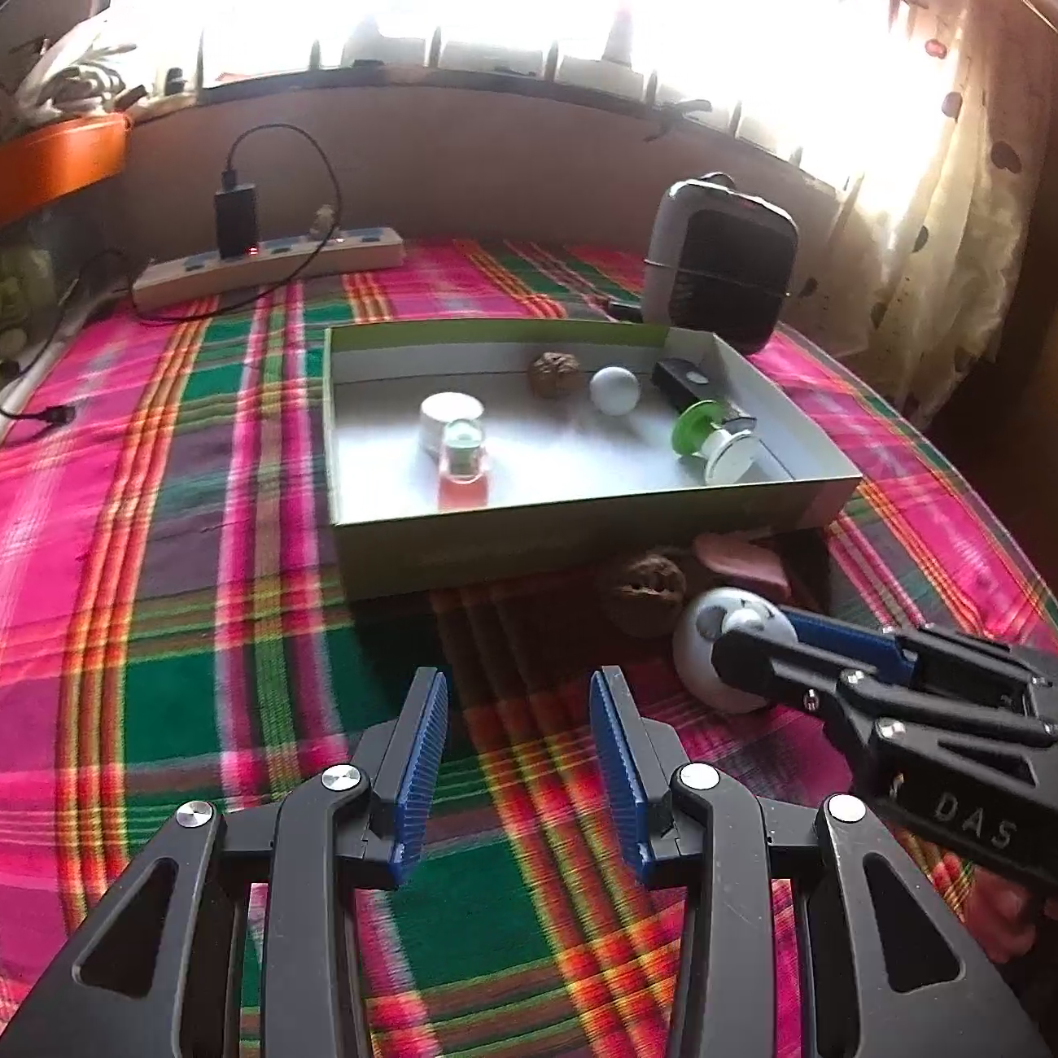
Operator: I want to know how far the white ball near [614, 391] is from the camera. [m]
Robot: 0.25 metres.
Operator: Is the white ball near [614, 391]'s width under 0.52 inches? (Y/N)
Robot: N.
